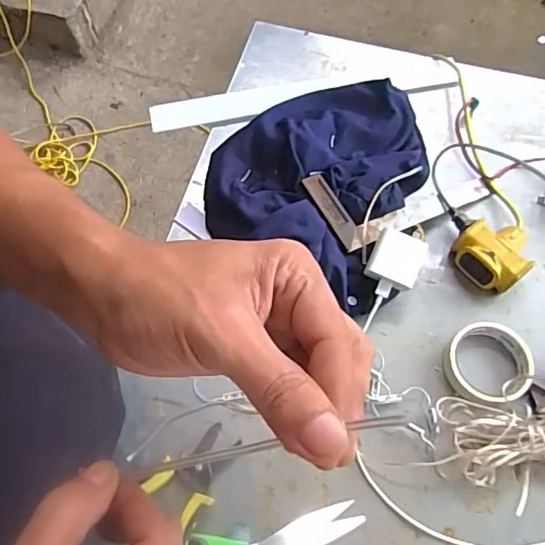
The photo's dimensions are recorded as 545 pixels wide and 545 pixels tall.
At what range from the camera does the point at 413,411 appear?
0.60 meters

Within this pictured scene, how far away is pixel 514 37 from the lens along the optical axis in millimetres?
2025

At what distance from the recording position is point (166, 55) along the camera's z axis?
6.228 ft

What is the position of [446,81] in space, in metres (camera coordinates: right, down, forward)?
(0.253, -0.279, 0.799)

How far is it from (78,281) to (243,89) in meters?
0.64

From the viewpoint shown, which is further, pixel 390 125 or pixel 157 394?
pixel 390 125

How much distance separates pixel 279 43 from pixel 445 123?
0.28 meters

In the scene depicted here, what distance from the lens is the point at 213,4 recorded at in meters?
2.01

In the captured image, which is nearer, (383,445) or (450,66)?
(383,445)

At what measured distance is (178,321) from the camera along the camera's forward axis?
19.1cm

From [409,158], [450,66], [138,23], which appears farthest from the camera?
[138,23]

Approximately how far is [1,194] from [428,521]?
20.29 inches

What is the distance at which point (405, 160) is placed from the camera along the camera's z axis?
712mm

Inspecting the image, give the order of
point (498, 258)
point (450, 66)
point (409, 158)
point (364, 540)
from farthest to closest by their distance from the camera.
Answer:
point (450, 66) → point (409, 158) → point (498, 258) → point (364, 540)

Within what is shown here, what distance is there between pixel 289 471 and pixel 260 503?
4.5 centimetres

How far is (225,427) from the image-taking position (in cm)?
58.3

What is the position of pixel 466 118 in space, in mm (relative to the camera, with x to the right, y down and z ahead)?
(269, -214, 764)

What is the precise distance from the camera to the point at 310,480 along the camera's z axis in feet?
1.87

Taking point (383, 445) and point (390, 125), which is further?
point (390, 125)

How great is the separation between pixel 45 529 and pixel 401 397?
456mm

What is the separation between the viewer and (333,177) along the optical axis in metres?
0.69

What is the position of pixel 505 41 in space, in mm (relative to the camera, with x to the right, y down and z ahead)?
(854, -854, 2035)

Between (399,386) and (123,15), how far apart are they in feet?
6.54
